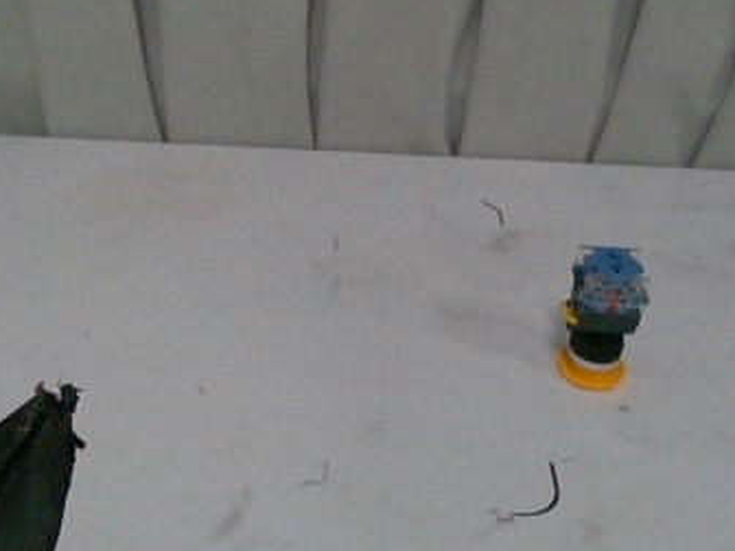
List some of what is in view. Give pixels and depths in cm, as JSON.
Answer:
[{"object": "yellow button", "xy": [602, 318], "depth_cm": 46.5}]

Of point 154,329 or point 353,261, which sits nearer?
point 154,329

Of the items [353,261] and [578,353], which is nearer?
[578,353]

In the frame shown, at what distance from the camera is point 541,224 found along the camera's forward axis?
0.633 m

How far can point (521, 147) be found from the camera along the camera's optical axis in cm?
70.1

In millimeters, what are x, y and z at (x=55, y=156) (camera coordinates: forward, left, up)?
(683, 248, 95)

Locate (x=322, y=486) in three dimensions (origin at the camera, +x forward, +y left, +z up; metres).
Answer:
(0.425, 0.022, -0.100)

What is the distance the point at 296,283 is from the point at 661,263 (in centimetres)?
24.9

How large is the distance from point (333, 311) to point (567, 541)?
19.8 cm

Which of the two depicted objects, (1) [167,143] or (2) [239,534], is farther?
(1) [167,143]

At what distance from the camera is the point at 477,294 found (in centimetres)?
56.0

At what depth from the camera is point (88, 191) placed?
0.640 m

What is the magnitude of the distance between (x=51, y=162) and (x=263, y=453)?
0.351 m

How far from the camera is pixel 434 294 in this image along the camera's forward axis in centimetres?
55.7

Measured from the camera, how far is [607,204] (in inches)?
26.07

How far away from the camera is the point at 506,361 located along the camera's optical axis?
0.508 metres

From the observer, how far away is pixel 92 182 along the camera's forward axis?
650mm

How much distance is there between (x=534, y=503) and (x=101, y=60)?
0.451 metres
